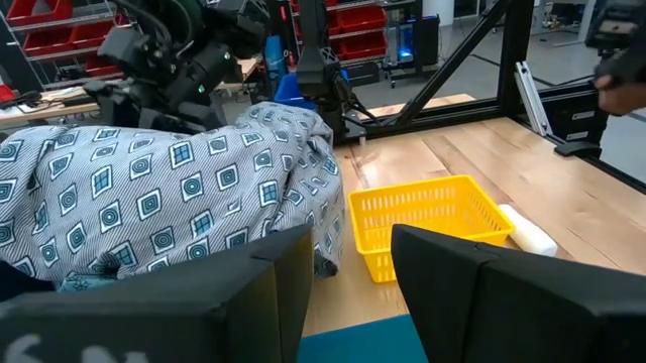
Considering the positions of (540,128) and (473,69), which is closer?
(540,128)

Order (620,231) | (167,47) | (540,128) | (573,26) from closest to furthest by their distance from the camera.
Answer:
(167,47), (620,231), (540,128), (573,26)

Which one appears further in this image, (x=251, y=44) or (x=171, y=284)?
(x=251, y=44)

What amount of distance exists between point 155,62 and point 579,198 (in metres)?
0.526

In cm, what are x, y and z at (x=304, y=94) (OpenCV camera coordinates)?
(-4.1, -17.3, 62.3)

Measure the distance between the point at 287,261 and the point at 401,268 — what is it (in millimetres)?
37

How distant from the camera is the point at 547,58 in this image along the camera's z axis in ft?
10.893

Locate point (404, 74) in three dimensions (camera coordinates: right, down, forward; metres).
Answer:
(0.862, -1.216, 3.580)

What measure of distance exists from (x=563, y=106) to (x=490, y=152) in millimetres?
258

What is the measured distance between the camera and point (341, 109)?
661mm

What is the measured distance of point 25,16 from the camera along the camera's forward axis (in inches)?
130.80

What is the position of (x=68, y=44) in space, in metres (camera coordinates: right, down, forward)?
(-2.739, -1.490, 3.441)

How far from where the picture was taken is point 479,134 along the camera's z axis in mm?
621

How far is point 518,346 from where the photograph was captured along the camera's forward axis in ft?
0.167

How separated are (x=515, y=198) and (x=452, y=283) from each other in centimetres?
43.8

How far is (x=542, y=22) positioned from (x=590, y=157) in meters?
5.015

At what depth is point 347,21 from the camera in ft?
11.579

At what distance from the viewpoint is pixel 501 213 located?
322 millimetres

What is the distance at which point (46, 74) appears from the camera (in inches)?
138.36

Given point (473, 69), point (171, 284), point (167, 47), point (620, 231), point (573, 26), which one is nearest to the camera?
point (171, 284)

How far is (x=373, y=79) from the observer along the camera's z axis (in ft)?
11.714

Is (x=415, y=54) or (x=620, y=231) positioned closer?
(x=620, y=231)

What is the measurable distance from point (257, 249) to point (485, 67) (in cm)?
396.1
